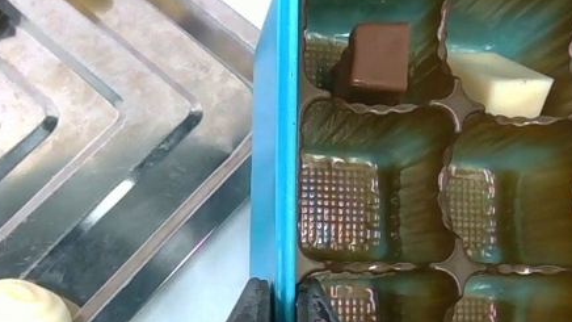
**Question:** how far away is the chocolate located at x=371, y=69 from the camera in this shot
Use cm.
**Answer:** 16.0 cm

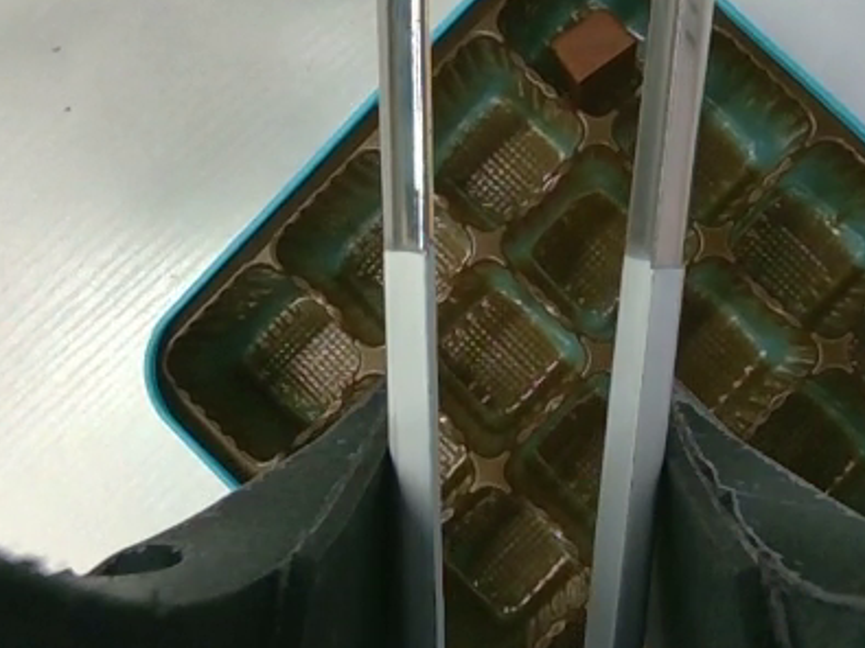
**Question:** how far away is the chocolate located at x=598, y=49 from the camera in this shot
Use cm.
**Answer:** 26.4 cm

